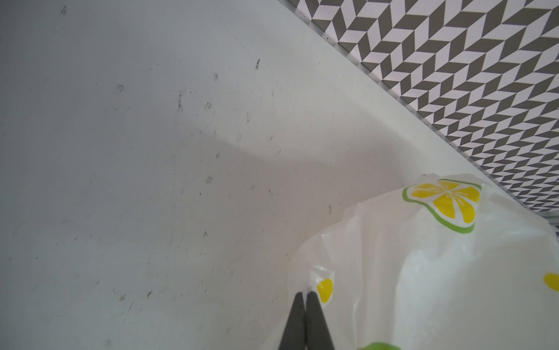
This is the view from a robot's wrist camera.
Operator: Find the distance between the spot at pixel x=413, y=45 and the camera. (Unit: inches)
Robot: 11.4
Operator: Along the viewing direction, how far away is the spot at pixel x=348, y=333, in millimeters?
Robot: 128
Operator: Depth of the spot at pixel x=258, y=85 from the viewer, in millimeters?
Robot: 226
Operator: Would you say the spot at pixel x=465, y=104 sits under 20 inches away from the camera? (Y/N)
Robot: Y
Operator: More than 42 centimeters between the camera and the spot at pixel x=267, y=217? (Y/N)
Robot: N
